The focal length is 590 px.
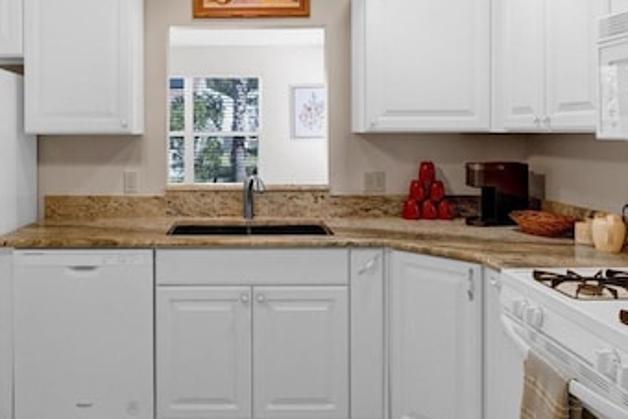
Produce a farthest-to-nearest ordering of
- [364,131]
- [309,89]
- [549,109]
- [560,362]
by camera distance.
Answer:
1. [309,89]
2. [364,131]
3. [549,109]
4. [560,362]

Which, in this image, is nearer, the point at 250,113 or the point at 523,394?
the point at 523,394

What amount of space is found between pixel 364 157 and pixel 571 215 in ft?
3.23

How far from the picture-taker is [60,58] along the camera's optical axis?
258cm

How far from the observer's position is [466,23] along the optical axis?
2753 mm

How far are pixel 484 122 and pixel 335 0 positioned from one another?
99cm

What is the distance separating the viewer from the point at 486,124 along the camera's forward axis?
2834 millimetres

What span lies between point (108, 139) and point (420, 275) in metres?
1.72

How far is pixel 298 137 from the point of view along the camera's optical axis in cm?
437

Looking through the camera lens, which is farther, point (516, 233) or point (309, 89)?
point (309, 89)

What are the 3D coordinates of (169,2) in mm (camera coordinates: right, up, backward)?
(-767, 1095, -2931)

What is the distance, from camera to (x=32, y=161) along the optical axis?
9.32 ft

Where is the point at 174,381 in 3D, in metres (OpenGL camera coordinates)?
(-0.59, -0.71, -2.51)

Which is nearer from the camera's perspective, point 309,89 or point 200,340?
point 200,340

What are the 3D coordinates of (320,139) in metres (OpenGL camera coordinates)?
(0.04, 0.53, -4.36)

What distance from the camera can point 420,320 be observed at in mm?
2475

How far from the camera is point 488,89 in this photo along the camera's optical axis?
2801mm

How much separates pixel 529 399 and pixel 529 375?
61 mm

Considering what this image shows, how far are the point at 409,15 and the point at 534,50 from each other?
581mm

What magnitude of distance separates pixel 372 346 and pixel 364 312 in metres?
0.14

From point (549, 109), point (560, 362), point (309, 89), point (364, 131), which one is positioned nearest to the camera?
point (560, 362)

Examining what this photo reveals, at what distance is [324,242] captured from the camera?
97.1 inches

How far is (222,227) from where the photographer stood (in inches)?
117
